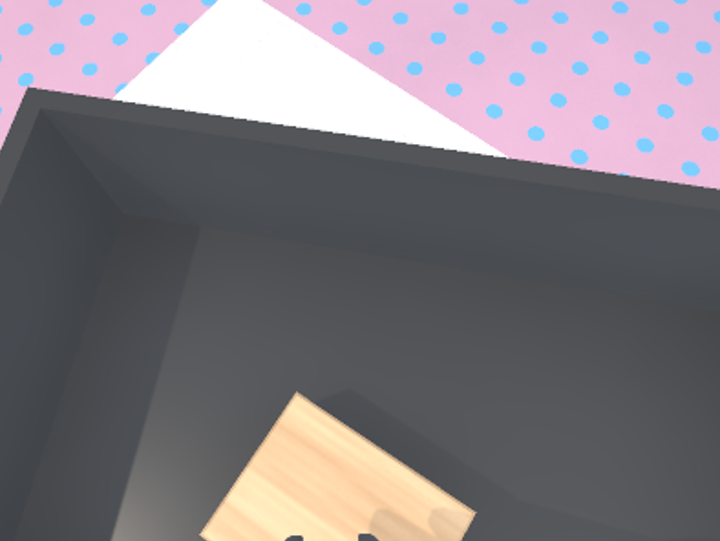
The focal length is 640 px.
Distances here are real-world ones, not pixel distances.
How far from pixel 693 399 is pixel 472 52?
12.7 cm

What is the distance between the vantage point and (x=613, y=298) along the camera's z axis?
0.602 ft

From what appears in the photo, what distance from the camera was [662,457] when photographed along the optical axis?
0.168 metres

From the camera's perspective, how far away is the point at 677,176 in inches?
7.91

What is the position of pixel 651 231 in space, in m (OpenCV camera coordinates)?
(0.065, -0.009, 0.146)

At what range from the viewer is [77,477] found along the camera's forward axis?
0.542 feet

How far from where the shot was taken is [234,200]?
0.168 meters

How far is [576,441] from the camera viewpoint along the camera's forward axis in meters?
0.170

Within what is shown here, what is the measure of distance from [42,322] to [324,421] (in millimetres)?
74

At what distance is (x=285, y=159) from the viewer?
143 mm

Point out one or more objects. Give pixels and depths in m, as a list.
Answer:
- bin (371, 304): 0.182 m
- block (335, 505): 0.143 m

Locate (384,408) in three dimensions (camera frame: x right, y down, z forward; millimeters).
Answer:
(7, 37, 172)

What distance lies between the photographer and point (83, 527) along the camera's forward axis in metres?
0.161

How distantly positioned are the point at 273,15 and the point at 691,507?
19.5 cm
